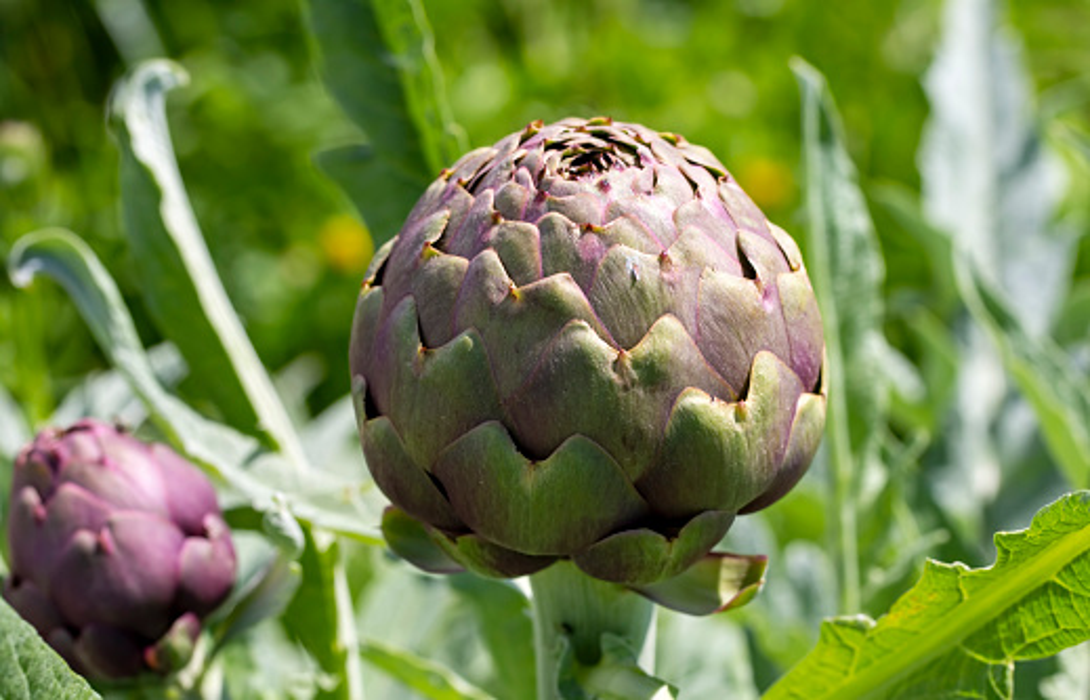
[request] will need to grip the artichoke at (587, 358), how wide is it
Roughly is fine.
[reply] roughly 97 millimetres
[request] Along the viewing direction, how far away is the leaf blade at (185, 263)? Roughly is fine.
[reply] roughly 577 millimetres
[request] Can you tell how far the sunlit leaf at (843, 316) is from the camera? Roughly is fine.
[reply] roughly 607 millimetres
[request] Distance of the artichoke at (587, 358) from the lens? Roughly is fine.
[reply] roughly 442 millimetres
